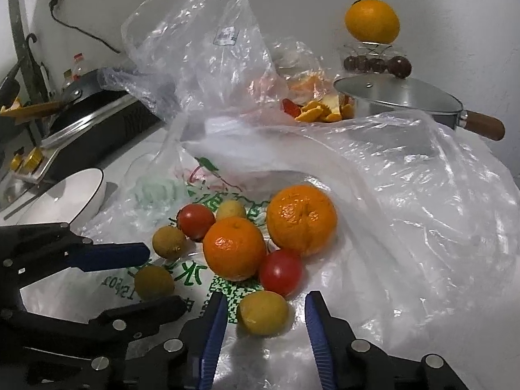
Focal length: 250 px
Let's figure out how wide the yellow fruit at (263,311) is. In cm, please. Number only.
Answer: 2.6
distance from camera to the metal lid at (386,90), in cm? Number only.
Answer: 22.9
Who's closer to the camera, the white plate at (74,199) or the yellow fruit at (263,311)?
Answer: yellow fruit
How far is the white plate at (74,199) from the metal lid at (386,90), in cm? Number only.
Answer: 42.5
